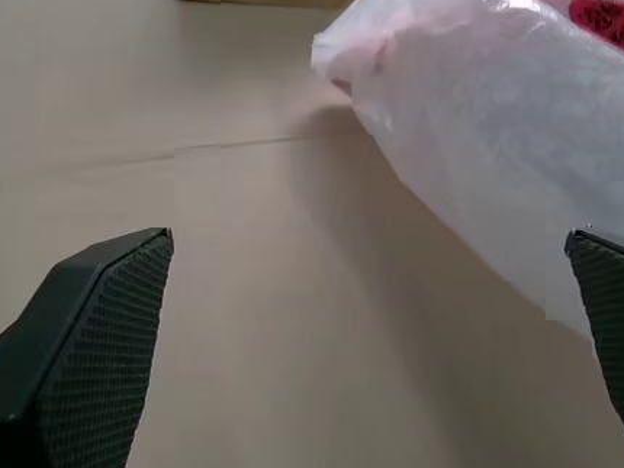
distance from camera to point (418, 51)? Maybe 20.9 cm.
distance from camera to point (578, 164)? Maybe 15.3 cm.
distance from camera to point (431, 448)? Maybe 16.9 cm.
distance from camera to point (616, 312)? Maybe 8.7 cm.
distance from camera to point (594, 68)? Maybe 16.0 cm.
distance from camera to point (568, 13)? Maybe 18.8 cm.
